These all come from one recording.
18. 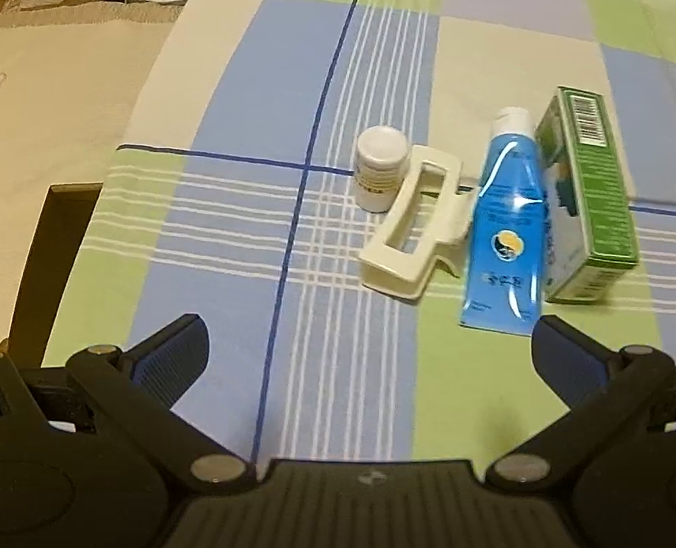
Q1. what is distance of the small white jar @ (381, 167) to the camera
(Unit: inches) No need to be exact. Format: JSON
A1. {"estimate_in": 10}

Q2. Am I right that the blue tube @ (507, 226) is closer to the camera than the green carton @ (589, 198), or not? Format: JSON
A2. {"estimate": false}

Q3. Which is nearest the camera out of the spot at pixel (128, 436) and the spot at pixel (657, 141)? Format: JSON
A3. {"estimate": "spot at pixel (128, 436)"}

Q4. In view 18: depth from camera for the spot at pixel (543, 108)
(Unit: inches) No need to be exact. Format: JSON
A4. {"estimate_in": 13}

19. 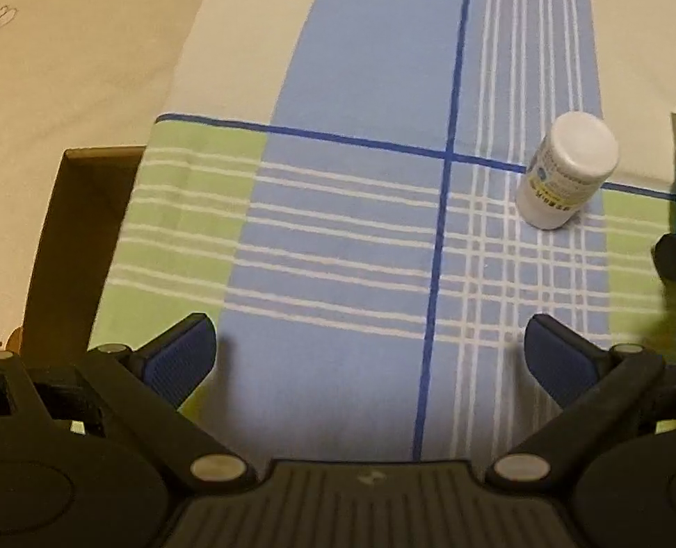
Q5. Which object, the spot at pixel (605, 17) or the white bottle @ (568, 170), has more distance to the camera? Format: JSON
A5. {"estimate": "spot at pixel (605, 17)"}

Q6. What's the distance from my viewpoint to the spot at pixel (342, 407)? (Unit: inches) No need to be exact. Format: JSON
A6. {"estimate_in": 7}

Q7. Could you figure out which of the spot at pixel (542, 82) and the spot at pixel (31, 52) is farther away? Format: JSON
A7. {"estimate": "spot at pixel (31, 52)"}

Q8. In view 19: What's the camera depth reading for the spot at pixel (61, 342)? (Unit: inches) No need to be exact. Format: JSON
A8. {"estimate_in": 13}

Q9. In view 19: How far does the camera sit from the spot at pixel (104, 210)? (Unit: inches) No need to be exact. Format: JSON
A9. {"estimate_in": 15}

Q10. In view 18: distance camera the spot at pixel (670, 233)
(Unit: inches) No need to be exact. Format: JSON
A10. {"estimate_in": 12}

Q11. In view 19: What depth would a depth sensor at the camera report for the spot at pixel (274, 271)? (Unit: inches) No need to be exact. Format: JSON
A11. {"estimate_in": 8}

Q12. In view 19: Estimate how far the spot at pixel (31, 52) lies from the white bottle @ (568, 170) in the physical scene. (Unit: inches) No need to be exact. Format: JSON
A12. {"estimate_in": 28}

